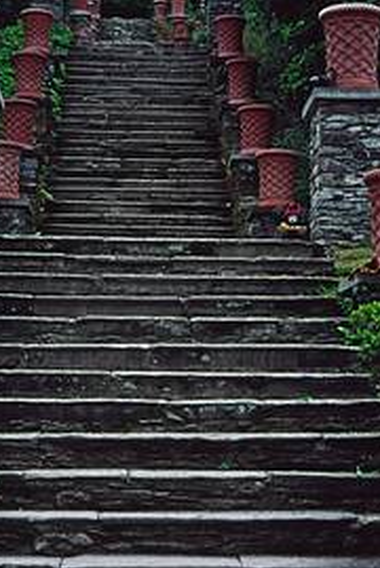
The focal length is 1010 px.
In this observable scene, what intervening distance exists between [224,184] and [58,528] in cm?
643

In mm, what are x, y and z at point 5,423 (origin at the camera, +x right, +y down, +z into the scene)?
(-1020, 769, 5562)

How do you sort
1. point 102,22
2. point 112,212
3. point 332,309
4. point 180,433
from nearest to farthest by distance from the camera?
point 180,433
point 332,309
point 112,212
point 102,22

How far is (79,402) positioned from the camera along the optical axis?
564cm

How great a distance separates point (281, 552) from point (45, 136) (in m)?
7.52

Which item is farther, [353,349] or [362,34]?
[362,34]

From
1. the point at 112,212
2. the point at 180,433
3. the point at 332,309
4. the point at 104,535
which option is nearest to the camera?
the point at 104,535

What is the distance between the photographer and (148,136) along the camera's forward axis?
1207 cm

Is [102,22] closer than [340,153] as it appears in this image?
No

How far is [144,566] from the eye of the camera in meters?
4.42

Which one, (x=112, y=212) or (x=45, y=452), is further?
(x=112, y=212)

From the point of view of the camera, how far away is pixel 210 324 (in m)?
6.62

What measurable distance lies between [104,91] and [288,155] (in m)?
5.02

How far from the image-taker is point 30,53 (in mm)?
11436

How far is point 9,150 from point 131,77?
205 inches

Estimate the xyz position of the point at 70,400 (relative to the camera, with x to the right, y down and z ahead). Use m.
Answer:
(-0.67, 0.65, 5.67)

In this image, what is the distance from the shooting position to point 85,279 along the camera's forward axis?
7.14 metres

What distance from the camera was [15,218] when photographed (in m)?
9.53

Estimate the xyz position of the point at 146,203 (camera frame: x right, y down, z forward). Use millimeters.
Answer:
(-416, -763, 9929)

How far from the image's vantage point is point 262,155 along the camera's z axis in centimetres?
930

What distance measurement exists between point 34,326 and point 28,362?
0.36 meters

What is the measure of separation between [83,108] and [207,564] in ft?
30.3

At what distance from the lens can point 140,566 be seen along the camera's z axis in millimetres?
4422
